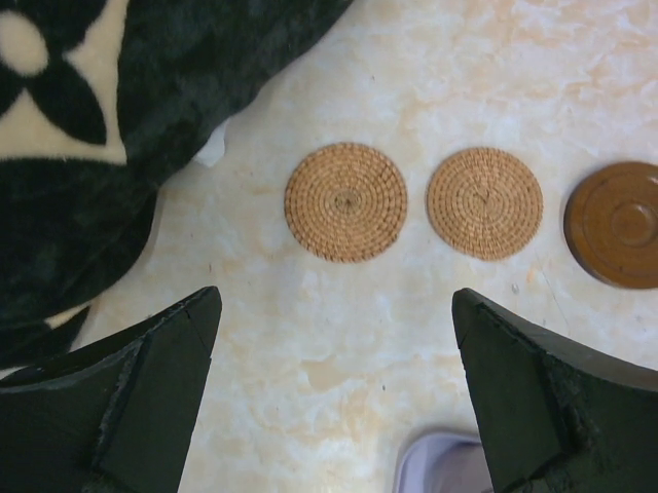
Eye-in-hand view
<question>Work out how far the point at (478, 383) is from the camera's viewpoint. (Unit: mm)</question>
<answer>122 mm.</answer>
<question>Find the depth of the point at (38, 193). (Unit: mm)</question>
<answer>208 mm.</answer>
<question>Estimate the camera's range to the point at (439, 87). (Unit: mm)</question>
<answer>366 mm.</answer>
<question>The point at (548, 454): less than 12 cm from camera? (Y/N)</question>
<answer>Y.</answer>
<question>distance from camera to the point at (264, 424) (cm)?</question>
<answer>33.5 cm.</answer>
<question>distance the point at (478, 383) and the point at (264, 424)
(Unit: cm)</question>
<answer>26.0 cm.</answer>
